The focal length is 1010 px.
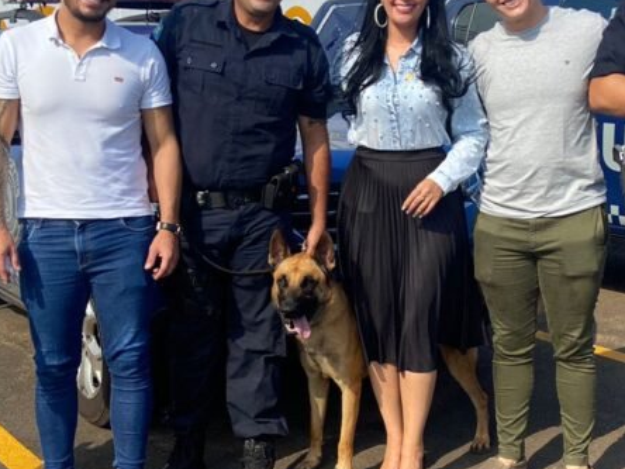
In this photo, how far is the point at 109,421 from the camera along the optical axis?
4.35 m

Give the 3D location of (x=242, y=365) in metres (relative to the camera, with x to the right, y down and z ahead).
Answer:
(-0.25, 0.47, 3.63)

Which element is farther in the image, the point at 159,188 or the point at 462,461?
the point at 462,461

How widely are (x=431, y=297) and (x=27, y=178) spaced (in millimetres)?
1419

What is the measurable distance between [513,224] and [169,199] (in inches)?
46.2

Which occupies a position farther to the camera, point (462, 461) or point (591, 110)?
point (462, 461)

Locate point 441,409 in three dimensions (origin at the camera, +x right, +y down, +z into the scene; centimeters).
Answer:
(59, 79, 463)

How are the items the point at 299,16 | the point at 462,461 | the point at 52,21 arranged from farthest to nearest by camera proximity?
the point at 299,16, the point at 462,461, the point at 52,21

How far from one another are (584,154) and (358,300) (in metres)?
0.93

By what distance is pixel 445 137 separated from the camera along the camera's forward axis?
345 cm

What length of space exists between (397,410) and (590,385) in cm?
69

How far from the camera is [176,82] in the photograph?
342cm

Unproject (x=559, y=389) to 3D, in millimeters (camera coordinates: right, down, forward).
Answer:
(886, 554, 3642)

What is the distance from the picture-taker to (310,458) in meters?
3.96

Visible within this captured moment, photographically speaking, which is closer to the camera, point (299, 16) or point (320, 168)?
point (320, 168)

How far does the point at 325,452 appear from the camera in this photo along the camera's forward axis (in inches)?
165

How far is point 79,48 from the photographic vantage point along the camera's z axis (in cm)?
321

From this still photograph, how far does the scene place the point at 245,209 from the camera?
347cm

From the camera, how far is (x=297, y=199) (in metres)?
3.86

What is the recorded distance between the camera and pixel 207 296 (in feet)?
11.6

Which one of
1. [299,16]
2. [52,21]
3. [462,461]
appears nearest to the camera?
[52,21]

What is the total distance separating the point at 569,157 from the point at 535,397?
171cm

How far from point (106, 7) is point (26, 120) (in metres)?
0.45
